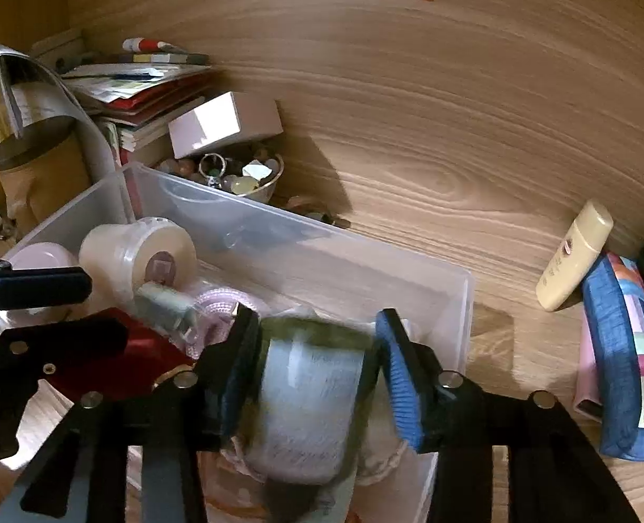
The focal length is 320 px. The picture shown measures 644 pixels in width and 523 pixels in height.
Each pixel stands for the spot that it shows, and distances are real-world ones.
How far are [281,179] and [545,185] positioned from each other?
9.67 inches

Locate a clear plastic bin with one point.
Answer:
(352, 252)

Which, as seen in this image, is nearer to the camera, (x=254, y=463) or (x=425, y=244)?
(x=254, y=463)

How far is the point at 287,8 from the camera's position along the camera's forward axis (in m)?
0.20

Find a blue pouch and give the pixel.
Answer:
(636,352)

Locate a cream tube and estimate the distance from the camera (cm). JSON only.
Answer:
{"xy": [576, 257], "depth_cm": 19.8}

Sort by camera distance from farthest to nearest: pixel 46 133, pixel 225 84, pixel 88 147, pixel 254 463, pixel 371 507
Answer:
pixel 225 84 > pixel 88 147 > pixel 46 133 > pixel 371 507 > pixel 254 463

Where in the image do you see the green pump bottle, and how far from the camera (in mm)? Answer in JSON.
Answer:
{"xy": [307, 410], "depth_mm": 91}

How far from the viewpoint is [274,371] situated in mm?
96

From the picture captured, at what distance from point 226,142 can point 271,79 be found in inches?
3.00

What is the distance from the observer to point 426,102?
0.22 m

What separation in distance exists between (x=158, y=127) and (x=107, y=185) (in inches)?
2.65

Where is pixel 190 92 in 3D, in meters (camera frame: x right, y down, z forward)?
(-0.116, -0.147, 0.242)

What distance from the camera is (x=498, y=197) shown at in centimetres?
24.7

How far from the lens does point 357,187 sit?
0.29m

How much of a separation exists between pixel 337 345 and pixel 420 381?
0.03 meters

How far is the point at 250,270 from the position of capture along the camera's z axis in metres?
0.24

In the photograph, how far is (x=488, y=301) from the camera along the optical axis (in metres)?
0.24

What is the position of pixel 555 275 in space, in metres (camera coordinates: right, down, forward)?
(0.198, 0.016, 0.224)

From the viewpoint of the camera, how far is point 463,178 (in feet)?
0.82

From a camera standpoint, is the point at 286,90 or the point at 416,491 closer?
the point at 416,491
